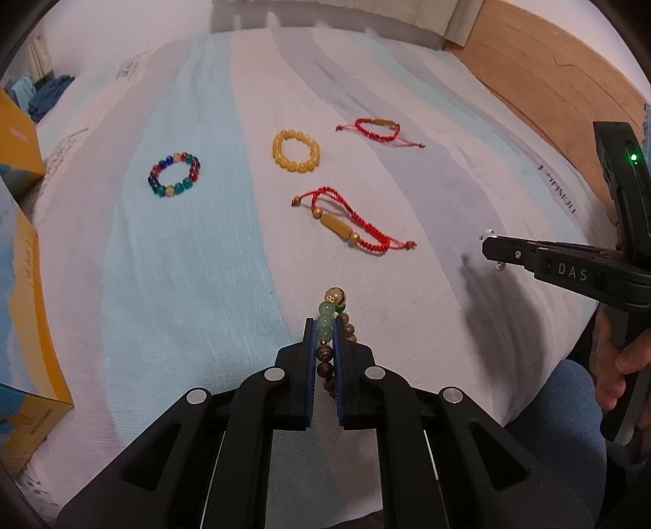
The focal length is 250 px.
Measured from the camera, the spot at <427, 399> is seven centimetres away.
The spot at <373, 107> lies at roughly thirty-seven centimetres from the camera.
The z-distance from the camera to the spot at <466, 274> is twenty-one centimetres.
Looking at the spot at <358, 356> and the spot at <207, 265>, the one further back is the spot at <207, 265>.
The depth of the spot at <302, 91> is thirty-seven centimetres.
The distance from the spot at <358, 356> to the spot at <373, 107> is forty-three centimetres.
Measured from the camera, the spot at <366, 245> is twenty centimetres away.
